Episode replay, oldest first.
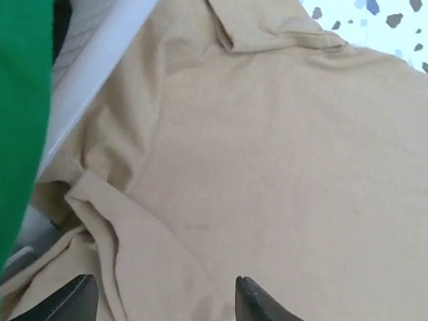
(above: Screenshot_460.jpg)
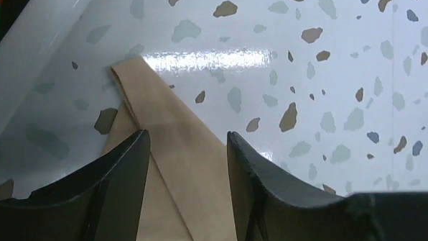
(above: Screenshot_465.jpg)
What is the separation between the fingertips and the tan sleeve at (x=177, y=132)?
52 mm.
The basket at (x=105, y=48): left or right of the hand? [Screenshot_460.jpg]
Left.
